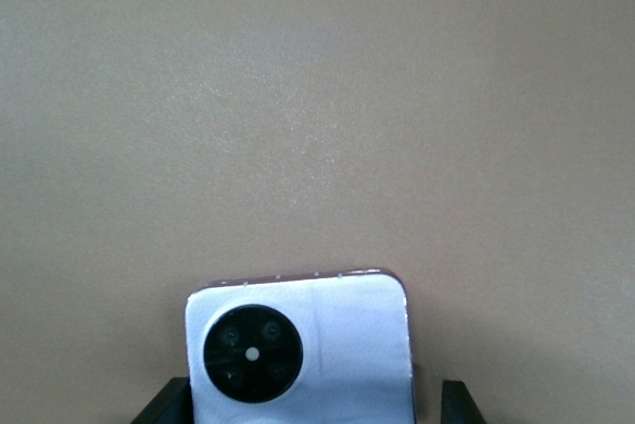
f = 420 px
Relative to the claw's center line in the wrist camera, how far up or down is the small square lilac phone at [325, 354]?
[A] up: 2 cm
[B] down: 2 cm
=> A
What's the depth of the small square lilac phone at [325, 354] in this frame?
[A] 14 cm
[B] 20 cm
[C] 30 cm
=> A
